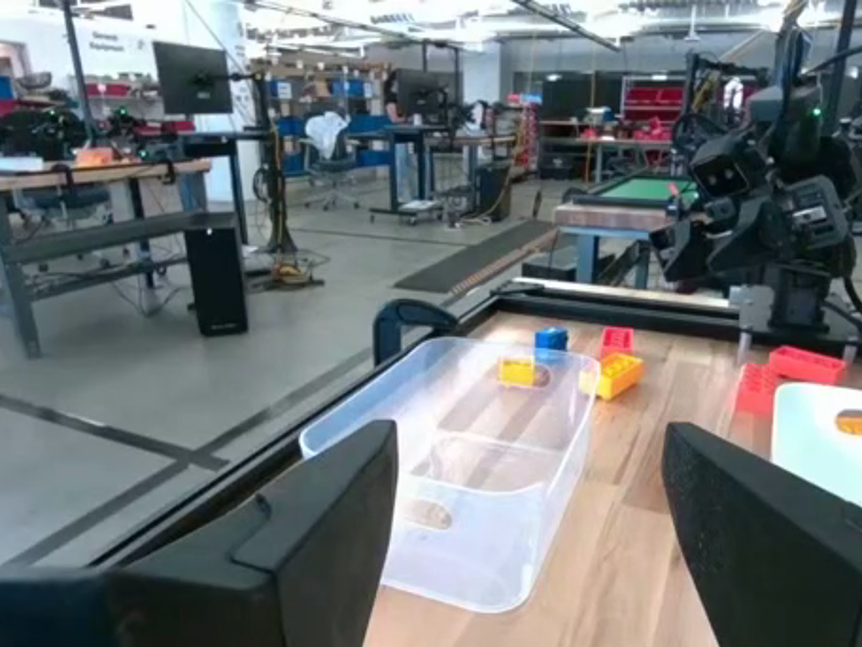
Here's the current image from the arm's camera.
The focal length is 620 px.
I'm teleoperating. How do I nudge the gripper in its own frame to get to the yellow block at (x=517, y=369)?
Right 1.2 centimetres, then down 12.5 centimetres, then forward 34.9 centimetres.
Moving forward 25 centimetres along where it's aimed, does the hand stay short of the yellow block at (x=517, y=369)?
Yes.
